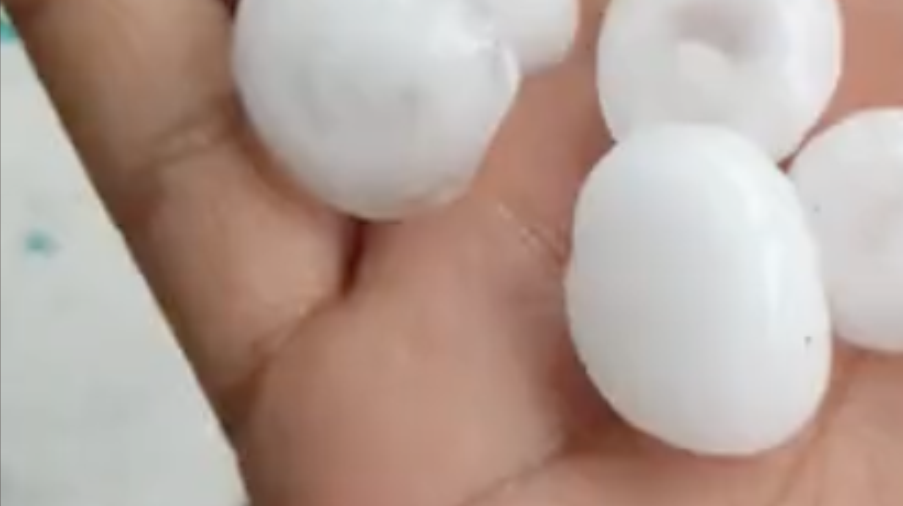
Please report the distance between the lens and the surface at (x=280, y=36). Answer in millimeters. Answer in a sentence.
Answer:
In this image, the depth of the surface at (x=280, y=36) is roughly 351 millimeters.
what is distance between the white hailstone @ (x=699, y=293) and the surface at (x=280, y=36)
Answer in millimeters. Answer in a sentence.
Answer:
As the crow flies, the white hailstone @ (x=699, y=293) to the surface at (x=280, y=36) is 47 millimeters.
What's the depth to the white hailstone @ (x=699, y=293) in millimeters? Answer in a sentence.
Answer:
In camera coordinates, the white hailstone @ (x=699, y=293) has a depth of 338 millimeters.
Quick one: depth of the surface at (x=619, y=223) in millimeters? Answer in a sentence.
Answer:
Along the camera's viewing axis, the surface at (x=619, y=223) is 343 millimeters out.
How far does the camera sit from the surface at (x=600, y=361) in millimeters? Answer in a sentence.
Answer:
Seen from the camera, the surface at (x=600, y=361) lies at a depth of 339 millimeters.
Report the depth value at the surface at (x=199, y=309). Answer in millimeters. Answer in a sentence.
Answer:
The surface at (x=199, y=309) lies at roughly 349 millimeters from the camera.
